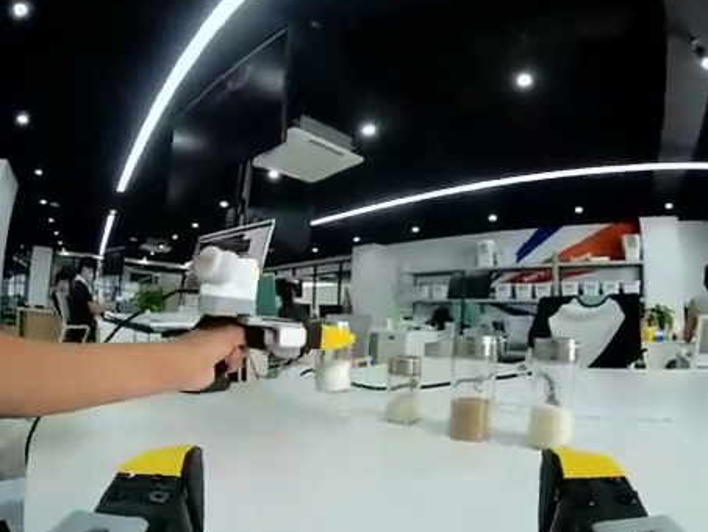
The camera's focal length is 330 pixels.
Which is the closer of the two, point (493, 68) or point (243, 343)?
A: point (243, 343)
B: point (493, 68)
-> A
Looking at this photo, what's the depth of point (303, 388)?
A: 0.39 m
B: 0.59 m
-> B
Depth of point (168, 91) minus depth of point (413, 517)?
A: 3.98 m
B: 1.87 m
-> B
Does point (186, 224) lie farther from the camera than point (382, 99)?
A: No
B: Yes
-> B
Kindly provide the distance between point (413, 517) and point (493, 68).
A: 3.06 m
B: 12.98 m
C: 6.30 m
D: 26.73 m
-> A
how far is it point (382, 99) to point (168, 91)
A: 1.30 m
B: 1.96 m
-> B
